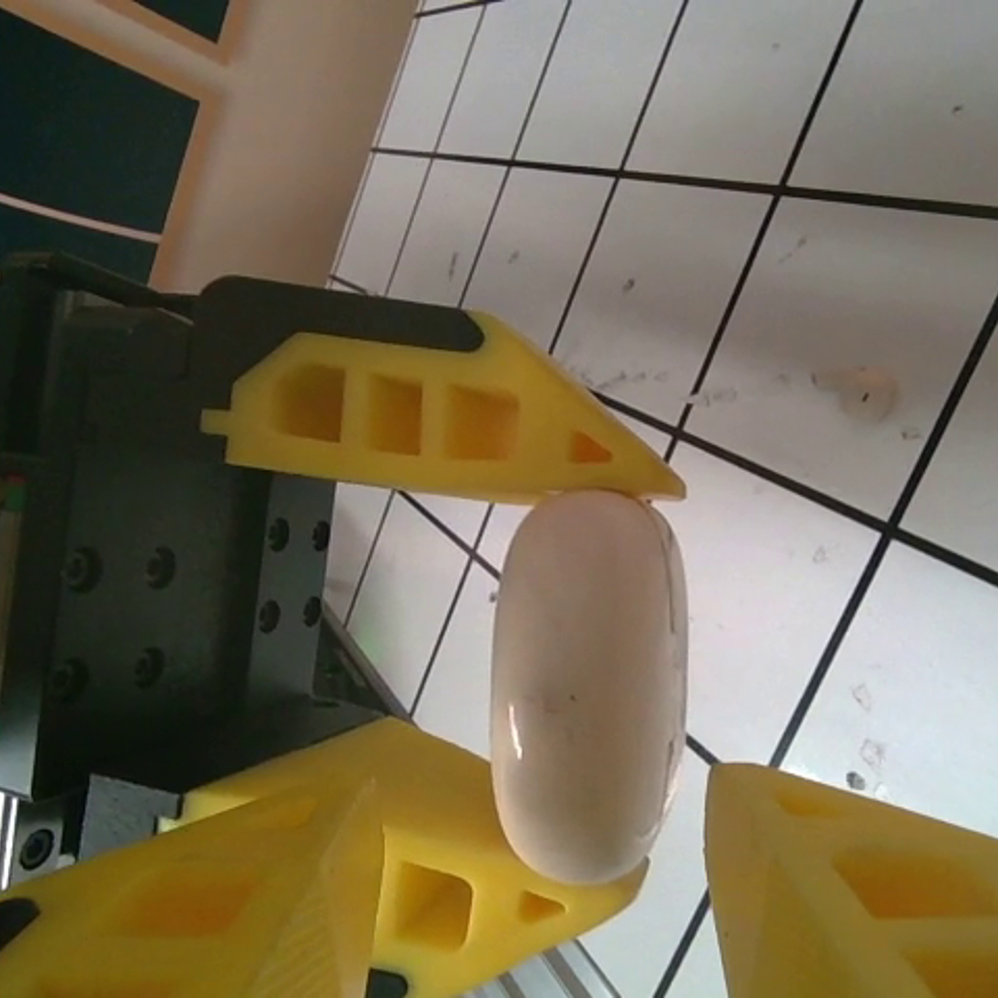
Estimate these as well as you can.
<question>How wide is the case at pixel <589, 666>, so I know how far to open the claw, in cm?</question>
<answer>2.4</answer>
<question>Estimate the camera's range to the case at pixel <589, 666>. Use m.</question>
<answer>0.096</answer>
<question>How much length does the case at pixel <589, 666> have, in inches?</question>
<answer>1.9</answer>
